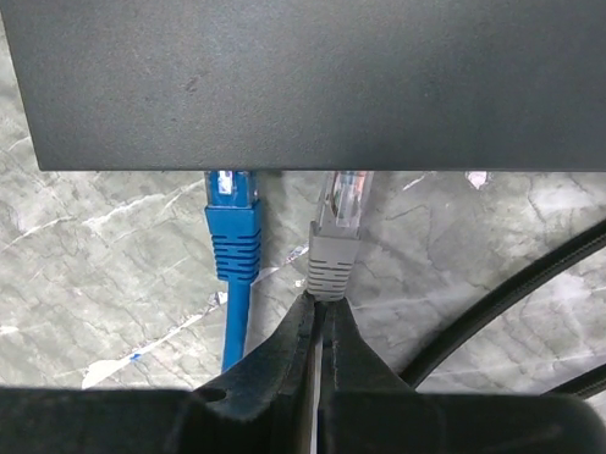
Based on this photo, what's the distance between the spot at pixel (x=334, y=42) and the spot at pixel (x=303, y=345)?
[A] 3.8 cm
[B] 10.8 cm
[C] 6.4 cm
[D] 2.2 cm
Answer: C
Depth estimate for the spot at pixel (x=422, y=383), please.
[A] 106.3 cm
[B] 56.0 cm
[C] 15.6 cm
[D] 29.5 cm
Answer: C
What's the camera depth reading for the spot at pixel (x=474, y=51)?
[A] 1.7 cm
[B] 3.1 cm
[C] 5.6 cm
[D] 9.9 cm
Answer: D
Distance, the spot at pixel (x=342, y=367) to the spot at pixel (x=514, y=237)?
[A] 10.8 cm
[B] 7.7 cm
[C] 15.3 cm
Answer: B
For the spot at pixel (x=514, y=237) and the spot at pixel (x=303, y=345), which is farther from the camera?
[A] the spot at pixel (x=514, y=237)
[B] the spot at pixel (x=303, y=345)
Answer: A
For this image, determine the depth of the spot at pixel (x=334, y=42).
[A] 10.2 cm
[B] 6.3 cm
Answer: A
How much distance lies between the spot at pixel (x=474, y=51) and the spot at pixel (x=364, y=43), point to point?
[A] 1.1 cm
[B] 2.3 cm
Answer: B
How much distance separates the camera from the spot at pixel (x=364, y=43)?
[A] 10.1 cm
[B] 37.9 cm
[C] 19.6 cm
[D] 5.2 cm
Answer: A
